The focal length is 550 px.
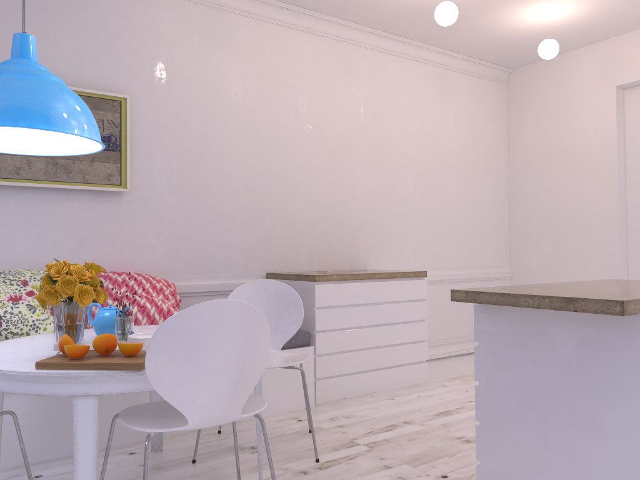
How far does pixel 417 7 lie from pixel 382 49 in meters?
0.62

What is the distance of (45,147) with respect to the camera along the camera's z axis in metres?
2.35

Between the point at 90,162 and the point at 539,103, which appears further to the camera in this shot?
the point at 539,103

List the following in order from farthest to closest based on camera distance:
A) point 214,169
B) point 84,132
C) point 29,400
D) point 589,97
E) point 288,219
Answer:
1. point 589,97
2. point 288,219
3. point 214,169
4. point 29,400
5. point 84,132

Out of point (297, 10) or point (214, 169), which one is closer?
point (214, 169)

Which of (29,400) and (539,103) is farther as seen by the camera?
(539,103)

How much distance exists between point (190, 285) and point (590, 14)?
3875 mm

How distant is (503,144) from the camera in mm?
5917

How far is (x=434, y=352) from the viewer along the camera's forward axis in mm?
5211

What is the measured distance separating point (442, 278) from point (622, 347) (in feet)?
11.8

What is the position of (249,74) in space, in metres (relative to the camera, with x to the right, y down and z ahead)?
(-0.53, -1.25, 4.20)

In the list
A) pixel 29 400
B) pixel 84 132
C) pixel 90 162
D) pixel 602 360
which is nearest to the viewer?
pixel 602 360

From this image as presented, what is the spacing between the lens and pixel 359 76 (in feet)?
15.8

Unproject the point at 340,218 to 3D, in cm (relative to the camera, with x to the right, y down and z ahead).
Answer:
(18, -18, 465)

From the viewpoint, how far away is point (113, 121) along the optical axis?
3553mm

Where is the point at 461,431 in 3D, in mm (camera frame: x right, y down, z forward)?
(778, 1052, 3045)

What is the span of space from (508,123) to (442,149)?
3.58 feet

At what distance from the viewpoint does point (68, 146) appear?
235 centimetres

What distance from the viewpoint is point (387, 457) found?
105 inches

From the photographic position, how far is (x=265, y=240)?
424 cm

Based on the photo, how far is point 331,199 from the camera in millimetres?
4603

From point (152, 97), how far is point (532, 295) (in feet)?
9.53

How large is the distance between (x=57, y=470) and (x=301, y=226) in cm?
246
